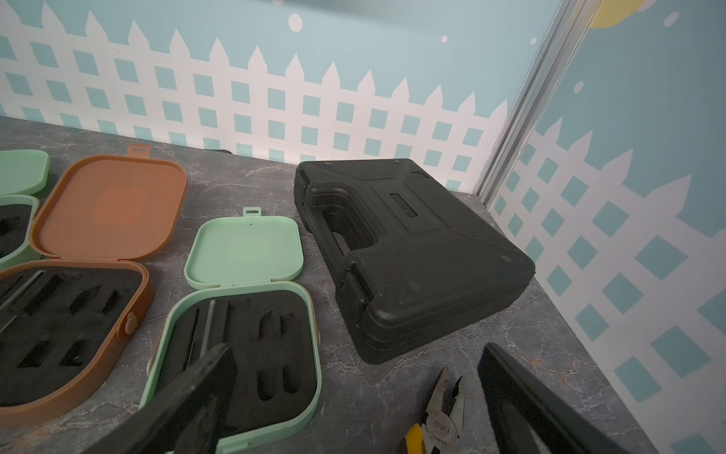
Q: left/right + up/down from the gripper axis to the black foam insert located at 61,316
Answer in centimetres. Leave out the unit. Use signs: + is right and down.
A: [-21.9, 5.4]
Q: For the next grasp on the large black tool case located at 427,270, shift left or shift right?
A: right
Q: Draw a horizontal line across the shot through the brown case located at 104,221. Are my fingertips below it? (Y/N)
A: Y.
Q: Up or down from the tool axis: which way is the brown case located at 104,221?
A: down
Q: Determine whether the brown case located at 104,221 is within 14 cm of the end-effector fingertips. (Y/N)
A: N.
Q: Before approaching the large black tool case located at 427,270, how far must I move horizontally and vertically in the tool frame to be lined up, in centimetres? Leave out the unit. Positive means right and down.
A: [5.8, 4.4]
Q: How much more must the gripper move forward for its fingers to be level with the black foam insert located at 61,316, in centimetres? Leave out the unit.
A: 7.4
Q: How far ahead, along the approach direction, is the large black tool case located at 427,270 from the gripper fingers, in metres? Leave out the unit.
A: 0.114
